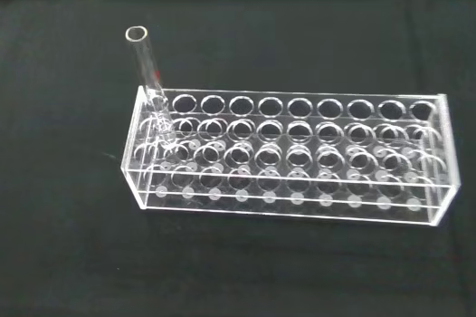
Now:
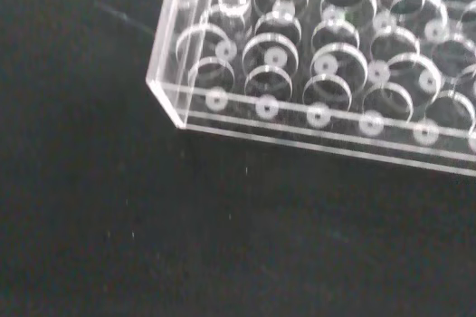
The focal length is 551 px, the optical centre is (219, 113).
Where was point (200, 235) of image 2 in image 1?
[154, 263]
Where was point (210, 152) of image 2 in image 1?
[159, 220]
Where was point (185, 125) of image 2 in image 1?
[145, 206]
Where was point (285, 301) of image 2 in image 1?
[201, 292]
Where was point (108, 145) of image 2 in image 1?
[103, 222]
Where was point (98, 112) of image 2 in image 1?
[98, 206]
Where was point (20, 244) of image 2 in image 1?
[55, 278]
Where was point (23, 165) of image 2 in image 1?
[57, 237]
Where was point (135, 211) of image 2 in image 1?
[119, 254]
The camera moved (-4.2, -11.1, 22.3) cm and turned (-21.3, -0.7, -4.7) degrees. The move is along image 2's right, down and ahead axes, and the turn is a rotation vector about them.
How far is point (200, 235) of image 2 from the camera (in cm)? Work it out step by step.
Same point in image 1: (154, 263)
Lens distortion: small
With the camera's turn undone = (154, 263) rotated by (21.3, 0.7, 4.7) degrees = (159, 49)
Disparity in y = 49 - 235 = -186 px
Pixels from centre = 49 - 113 = -64 px
Depth = (focal length * move down - pixels from centre * move ahead) / disparity = (551 * (-11.1) - (-64) * 22.3) / (-186) = (-6116.1 - (-1427.2)) / (-186) = -4688.9 / (-186) = 25.2 cm
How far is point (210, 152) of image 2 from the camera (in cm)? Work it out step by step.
Same point in image 1: (159, 220)
Lens distortion: small
With the camera's turn undone = (159, 220) rotated by (21.3, 0.7, 4.7) degrees = (166, 8)
Disparity in y = 8 - 152 = -144 px
Pixels from centre = 8 - 113 = -105 px
Depth = (focal length * move down - pixels from centre * move ahead) / disparity = (551 * (-11.1) - (-105) * 22.3) / (-144) = (-6116.1 - (-2341.5)) / (-144) = -3774.6 / (-144) = 26.2 cm
